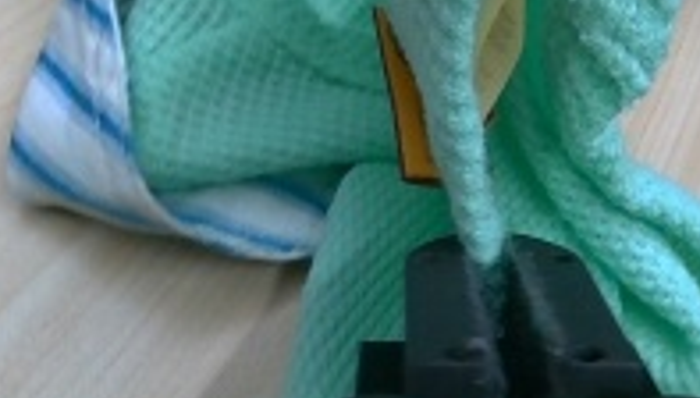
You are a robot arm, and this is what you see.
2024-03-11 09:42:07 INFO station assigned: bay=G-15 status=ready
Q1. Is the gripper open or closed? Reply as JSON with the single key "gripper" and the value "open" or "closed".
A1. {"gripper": "closed"}

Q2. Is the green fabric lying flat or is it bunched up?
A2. Bunched up in folds

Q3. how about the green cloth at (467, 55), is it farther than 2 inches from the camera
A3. Yes.

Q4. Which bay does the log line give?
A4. G-15

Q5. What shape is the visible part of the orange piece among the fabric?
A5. It is a narrow strip with straight edges.

